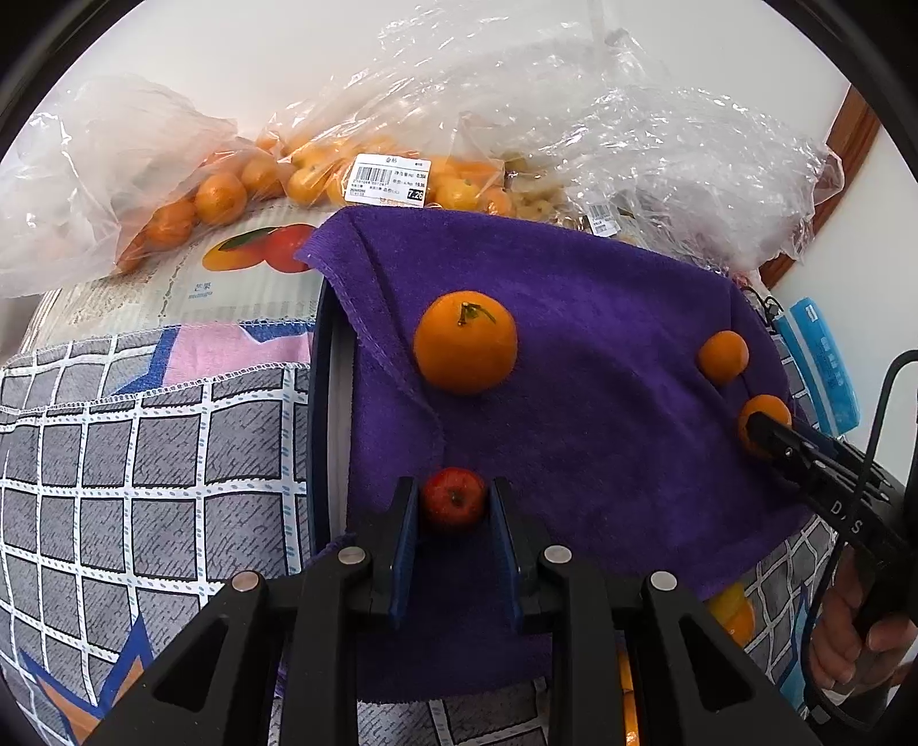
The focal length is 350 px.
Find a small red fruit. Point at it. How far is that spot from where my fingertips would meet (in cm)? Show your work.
Where the fingertips would meet: at (452, 490), depth ≈ 13.1 cm
Small red fruit: at (452, 498), depth ≈ 11.3 cm
Forward = object depth - fingertip depth = 11.3 - 13.1 = -1.8 cm
Right of the fingertips ≈ 0.0 cm
Down from the fingertips ≈ -0.2 cm
Total distance = sqrt(forward^2 + right^2 + down^2) = sqrt((-1.8)^2 + 0.0^2 + (-0.2)^2) = 1.8 cm
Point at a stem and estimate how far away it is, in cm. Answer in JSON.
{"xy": [464, 313], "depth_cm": 12.9}
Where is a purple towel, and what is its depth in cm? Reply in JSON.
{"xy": [574, 356], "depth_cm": 17.7}
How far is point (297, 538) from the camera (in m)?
0.114
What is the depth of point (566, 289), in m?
0.202
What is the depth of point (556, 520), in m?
0.134
